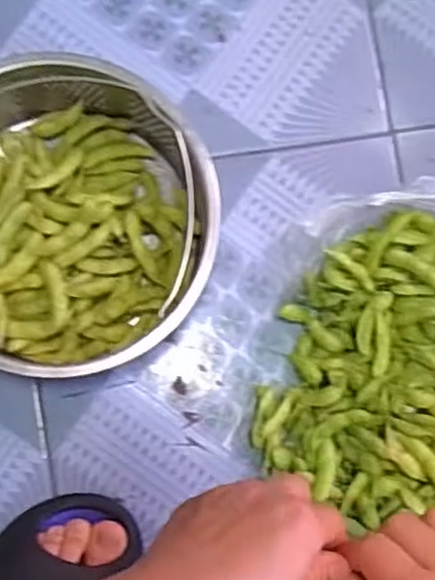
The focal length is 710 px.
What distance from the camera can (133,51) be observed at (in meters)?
0.572

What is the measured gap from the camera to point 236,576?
0.280m

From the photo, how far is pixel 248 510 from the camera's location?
31.0 cm

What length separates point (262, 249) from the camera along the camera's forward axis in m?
0.554

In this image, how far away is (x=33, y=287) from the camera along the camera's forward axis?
20.09 inches

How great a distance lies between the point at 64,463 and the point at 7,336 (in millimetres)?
102

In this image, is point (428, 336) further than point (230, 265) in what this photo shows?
No

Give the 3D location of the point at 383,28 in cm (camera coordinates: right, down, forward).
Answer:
(13.1, -20.4, 59.1)

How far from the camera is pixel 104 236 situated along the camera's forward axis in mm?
512

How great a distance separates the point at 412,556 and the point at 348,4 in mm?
443

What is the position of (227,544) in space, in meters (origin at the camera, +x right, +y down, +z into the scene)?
(0.004, 0.109, 0.293)

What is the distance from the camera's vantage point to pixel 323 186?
0.569 meters

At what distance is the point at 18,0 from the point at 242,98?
0.617 ft

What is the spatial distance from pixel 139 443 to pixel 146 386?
43 millimetres

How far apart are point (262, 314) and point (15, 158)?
215 mm

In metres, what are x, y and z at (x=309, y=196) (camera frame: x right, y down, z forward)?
(0.071, -0.071, 0.565)

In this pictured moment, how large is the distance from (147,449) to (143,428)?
1.5 centimetres

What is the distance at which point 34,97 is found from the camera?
21.42 inches

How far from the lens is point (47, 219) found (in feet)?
1.678
